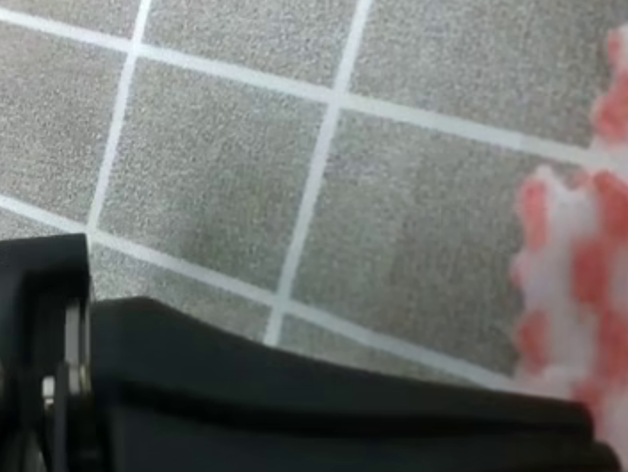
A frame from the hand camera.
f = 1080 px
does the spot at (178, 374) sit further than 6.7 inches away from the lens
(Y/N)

N.

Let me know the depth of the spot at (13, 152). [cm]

~23.7 centimeters.

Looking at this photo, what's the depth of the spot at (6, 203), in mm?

~237 millimeters.

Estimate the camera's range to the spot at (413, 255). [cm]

~19.0 centimeters.

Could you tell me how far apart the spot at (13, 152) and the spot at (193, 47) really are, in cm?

~5.1 centimeters.

